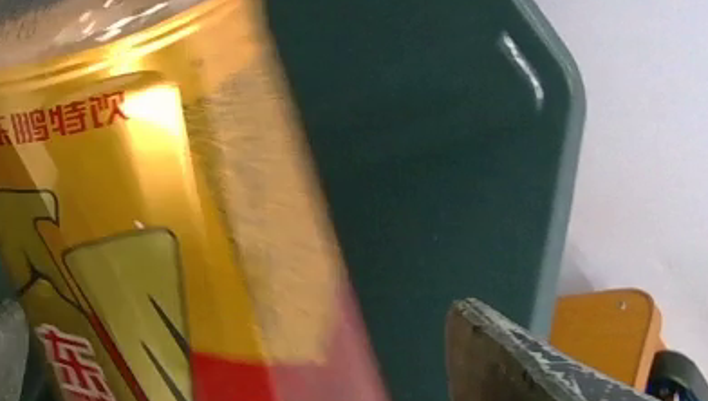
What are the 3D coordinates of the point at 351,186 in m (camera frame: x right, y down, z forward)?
(-0.003, -0.007, 0.400)

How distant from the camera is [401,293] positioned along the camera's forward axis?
0.331 meters

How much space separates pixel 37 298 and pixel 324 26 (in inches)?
9.32

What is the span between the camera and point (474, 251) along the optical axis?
321 millimetres

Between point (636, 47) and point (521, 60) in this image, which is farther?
point (636, 47)

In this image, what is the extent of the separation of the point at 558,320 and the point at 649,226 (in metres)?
0.074

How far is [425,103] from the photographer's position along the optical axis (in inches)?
14.55

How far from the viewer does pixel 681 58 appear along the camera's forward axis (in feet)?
1.222

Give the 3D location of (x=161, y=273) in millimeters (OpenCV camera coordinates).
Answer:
(-35, 13, 138)

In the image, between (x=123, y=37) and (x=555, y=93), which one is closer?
(x=123, y=37)

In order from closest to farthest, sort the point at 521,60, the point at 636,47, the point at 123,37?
the point at 123,37, the point at 521,60, the point at 636,47

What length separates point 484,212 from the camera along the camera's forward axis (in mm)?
332

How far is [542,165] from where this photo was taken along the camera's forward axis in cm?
32.9

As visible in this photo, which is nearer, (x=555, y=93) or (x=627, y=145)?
(x=555, y=93)

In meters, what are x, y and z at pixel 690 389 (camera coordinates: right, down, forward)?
(0.176, 0.100, 0.432)

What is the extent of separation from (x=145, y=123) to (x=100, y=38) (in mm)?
16

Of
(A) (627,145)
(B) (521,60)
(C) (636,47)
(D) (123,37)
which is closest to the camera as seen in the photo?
(D) (123,37)

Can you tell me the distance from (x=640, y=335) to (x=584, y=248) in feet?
0.216

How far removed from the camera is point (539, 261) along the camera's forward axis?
0.299 meters

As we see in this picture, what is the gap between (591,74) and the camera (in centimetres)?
39.3

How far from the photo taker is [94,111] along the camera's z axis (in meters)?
0.125

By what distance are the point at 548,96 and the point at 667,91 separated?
77mm

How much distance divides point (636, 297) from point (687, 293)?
41mm
